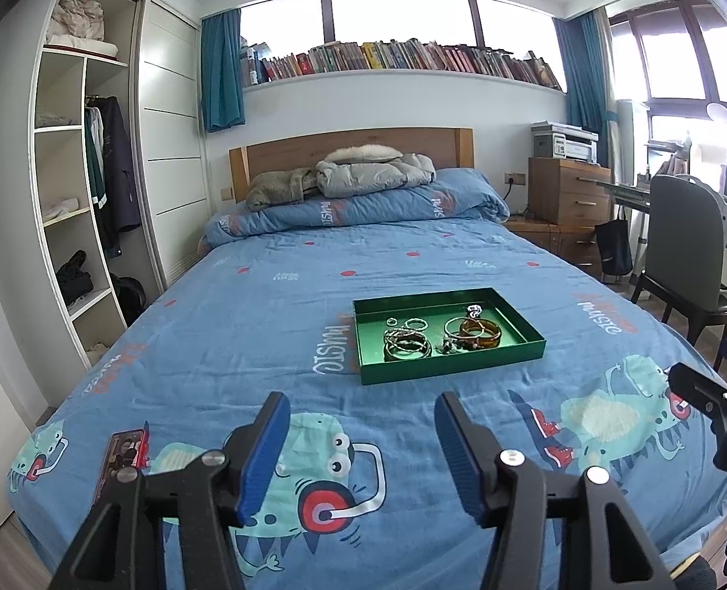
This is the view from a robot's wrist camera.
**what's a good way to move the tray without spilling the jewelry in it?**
grip it firmly by a side wall and keep it level while moving slowly.

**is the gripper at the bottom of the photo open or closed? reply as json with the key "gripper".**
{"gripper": "open"}

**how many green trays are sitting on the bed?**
there's one green tray on the bed.

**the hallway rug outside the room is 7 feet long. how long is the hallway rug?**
the hallway rug is 7 feet long.

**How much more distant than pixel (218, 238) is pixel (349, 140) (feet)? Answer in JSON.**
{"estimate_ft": 1.1}

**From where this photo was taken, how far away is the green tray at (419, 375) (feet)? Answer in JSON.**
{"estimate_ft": 1.4}

